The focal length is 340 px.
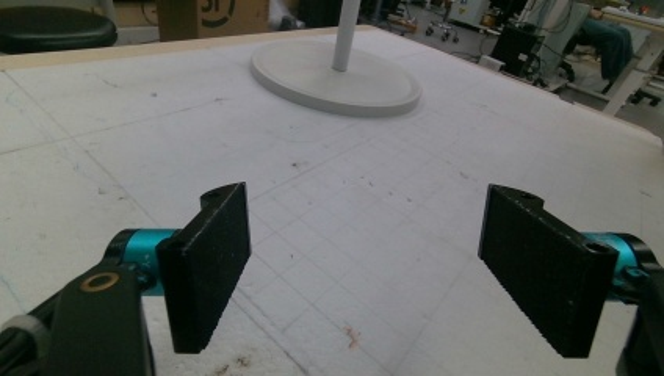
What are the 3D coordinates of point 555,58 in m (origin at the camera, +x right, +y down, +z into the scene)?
(1.963, -1.121, 2.937)

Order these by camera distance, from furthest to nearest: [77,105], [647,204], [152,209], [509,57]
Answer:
[509,57] > [647,204] > [77,105] > [152,209]

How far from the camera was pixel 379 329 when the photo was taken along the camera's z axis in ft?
0.513

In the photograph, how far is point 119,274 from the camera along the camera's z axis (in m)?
0.063

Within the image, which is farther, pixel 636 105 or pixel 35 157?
pixel 636 105

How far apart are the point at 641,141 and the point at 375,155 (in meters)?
0.445

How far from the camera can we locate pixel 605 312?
0.194 meters

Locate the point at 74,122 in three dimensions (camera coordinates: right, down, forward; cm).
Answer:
(-18.6, -4.6, 24.4)

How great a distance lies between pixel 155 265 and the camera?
0.074m

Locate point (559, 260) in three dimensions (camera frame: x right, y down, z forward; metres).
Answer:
(0.049, 0.016, 0.072)

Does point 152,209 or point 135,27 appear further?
point 135,27

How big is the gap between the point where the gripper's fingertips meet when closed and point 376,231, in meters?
0.104

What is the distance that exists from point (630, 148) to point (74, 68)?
65.0cm

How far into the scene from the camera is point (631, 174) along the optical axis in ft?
1.216

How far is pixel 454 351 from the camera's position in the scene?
0.507ft

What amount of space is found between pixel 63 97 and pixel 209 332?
0.948ft

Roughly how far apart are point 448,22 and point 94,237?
14.753 feet

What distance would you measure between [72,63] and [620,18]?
133.42 inches

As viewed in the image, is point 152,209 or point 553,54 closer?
point 152,209

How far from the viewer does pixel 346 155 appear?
0.280 meters

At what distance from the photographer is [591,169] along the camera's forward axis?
35.9 cm

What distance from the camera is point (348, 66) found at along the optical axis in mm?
440

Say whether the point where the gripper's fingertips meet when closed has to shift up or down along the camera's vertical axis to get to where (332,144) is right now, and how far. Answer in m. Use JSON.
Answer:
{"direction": "up", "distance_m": 0.043}

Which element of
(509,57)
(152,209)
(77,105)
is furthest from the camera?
(509,57)

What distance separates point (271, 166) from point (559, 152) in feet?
1.085

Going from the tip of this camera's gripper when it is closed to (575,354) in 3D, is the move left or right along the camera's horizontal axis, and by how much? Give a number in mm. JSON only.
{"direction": "right", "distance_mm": 40}

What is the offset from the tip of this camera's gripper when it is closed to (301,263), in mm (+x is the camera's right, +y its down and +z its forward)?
(-26, 34, 66)
